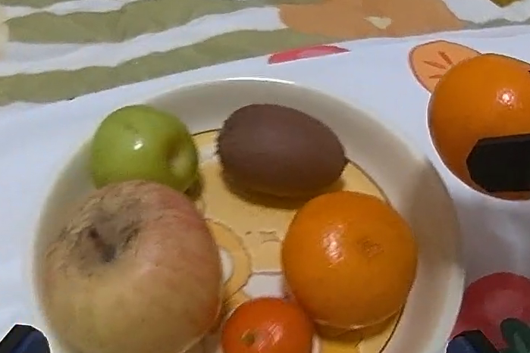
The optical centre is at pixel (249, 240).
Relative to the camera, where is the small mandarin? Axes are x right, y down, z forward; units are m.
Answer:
0.006, 0.053, 0.164
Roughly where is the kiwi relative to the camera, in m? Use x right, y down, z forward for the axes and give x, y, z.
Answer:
0.014, -0.022, 0.217
